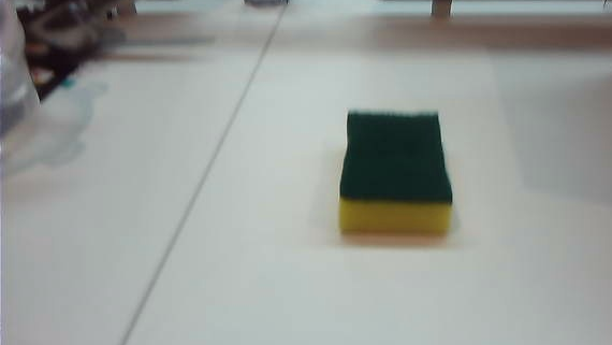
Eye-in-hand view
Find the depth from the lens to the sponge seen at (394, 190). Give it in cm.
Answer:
30.1 cm
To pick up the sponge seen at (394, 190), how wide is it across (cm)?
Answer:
6.7 cm
